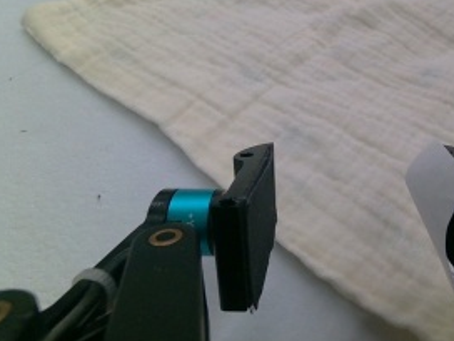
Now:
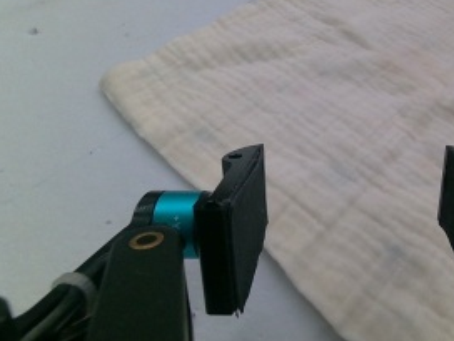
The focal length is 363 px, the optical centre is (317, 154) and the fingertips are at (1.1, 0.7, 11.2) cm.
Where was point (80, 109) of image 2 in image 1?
[0, 41]
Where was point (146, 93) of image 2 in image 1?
[66, 26]
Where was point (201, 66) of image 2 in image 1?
[122, 2]
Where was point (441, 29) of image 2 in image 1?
out of view
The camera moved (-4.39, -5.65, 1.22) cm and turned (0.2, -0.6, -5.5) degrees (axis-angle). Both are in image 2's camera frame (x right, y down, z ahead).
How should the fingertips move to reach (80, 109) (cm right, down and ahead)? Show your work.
In image 1: (0, 41)
Lens distortion: small
Corrected for the turn = (0, 41) rotated by (-0.2, 0.6, 5.5) degrees = (19, 14)
Disparity in y = 14 - 109 = -95 px
Pixels from centre = 14 - 154 = -140 px
Depth = (focal length × move down - pixels from centre × move ahead) / disparity = (363 × (-5.65) - (-140) × 1.22) / (-95) = (-2050.95 - (-170.8)) / (-95) = -1880.15 / (-95) = 19.8 cm
Right of the camera = (x - centre x) × depth / focal length = (80 - 317) × 19.8 / 363 = -12.9 cm
Down from the camera = (y - centre y) × depth / focal length = (109 - 154) × 19.8 / 363 = -2.5 cm
From the fingertips = (right, down, depth) - fingertips = (-12.9, -2.5, 19.8) - (1.1, 0.7, 11.2) = (-14.0, -3.2, 8.6) cm
Between the fingers? no
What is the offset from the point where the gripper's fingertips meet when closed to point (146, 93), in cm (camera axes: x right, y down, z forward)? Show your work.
In image 1: (66, 26)
Lens distortion: small
Corrected for the turn = (66, 26) rotated by (-0.2, 0.6, 5.5) degrees = (85, 5)
Disparity in y = 5 - 93 = -88 px
Pixels from centre = 5 - 154 = -149 px
Depth = (focal length × move down - pixels from centre × move ahead) / disparity = (363 × (-5.65) - (-149) × 1.22) / (-88) = (-2050.95 - (-181.78)) / (-88) = -1869.17 / (-88) = 21.2 cm
Right of the camera = (x - centre x) × depth / focal length = (146 - 317) × 21.2 / 363 = -10.0 cm
Down from the camera = (y - centre y) × depth / focal length = (93 - 154) × 21.2 / 363 = -3.6 cm
From the fingertips = (right, down, depth) - fingertips = (-10.0, -3.6, 21.2) - (1.1, 0.7, 11.2) = (-11.1, -4.3, 10.0) cm
Between the fingers? no
